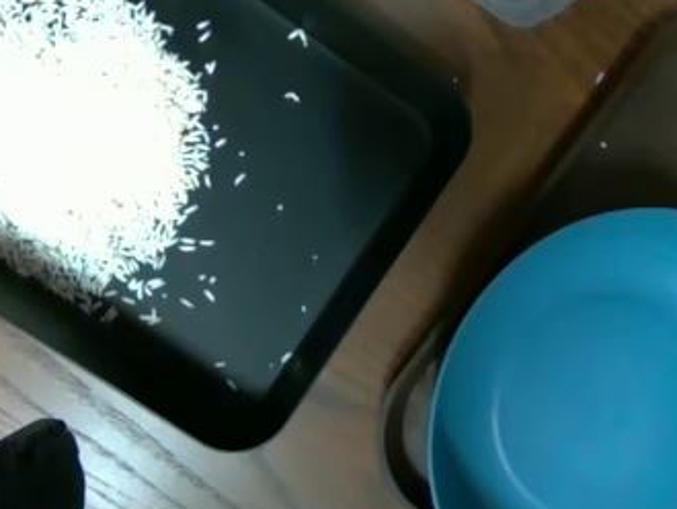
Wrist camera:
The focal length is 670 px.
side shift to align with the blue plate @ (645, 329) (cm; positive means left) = -13.2
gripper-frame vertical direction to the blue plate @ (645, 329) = down
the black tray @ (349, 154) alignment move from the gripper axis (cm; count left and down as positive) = (1.9, 4.4)
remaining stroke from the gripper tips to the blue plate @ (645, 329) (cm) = 21.0
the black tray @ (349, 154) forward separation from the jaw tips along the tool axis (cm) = 23.4
